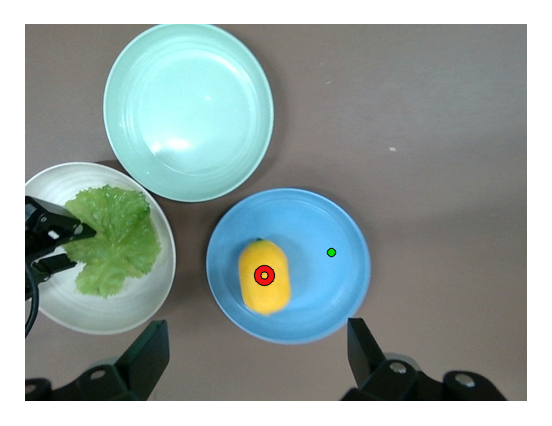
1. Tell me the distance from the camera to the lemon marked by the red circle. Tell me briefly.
Maybe 32.8 cm.
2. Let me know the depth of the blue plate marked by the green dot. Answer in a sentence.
I'd say 37.1 cm.
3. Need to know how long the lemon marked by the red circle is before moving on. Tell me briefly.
Looks like 8.5 cm.
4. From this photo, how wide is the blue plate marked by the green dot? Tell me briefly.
Probably around 19.8 cm.
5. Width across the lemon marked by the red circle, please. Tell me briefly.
Approximately 5.5 cm.
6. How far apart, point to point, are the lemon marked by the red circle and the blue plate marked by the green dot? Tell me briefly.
Roughly 9.2 cm.
